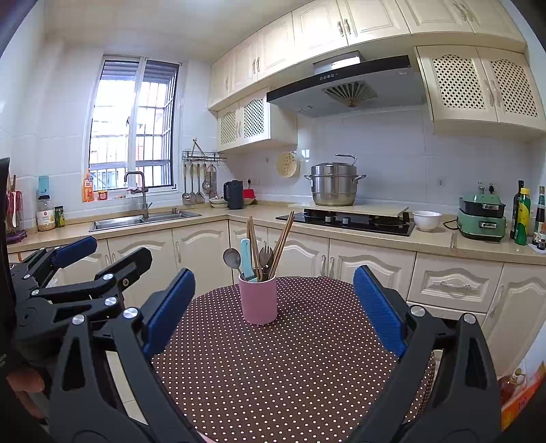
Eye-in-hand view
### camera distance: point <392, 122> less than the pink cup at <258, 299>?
No

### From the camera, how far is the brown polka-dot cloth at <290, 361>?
30.1 cm

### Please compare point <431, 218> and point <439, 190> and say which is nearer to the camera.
Point <431, 218>

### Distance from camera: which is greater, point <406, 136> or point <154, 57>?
Point <154, 57>

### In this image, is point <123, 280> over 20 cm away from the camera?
No

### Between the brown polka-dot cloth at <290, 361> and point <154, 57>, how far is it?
240.2 cm

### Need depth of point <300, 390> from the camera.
23.3 cm

